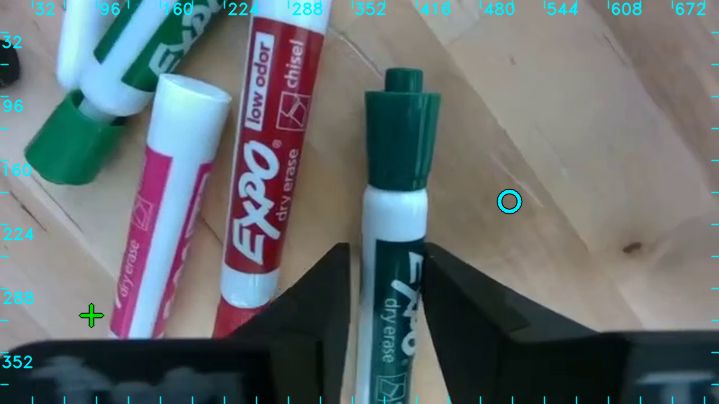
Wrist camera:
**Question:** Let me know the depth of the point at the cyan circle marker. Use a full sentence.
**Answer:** Measured from the camera, the point at the cyan circle marker is 0.093 m away.

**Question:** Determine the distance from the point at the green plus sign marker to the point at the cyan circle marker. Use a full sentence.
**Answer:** A string stretched from the point at the green plus sign marker to the point at the cyan circle marker would measure 0.139 m.

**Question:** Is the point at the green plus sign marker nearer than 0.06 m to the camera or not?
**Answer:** No

